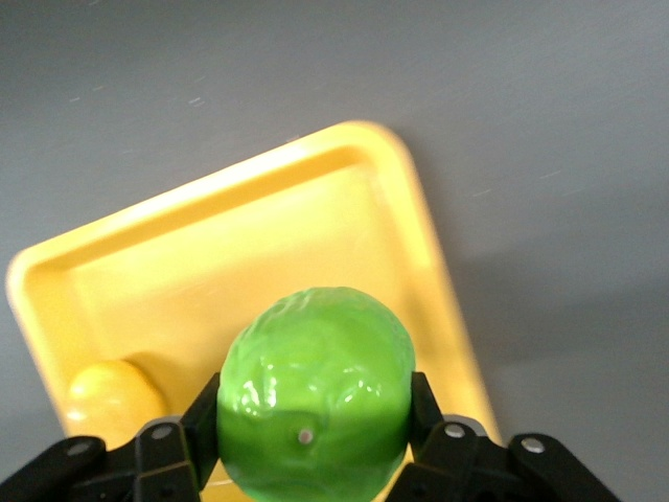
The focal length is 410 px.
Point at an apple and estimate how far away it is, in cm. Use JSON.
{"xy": [314, 393], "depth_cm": 11.4}
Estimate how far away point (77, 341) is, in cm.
33.9
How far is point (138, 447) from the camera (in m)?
0.11
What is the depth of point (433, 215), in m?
0.28
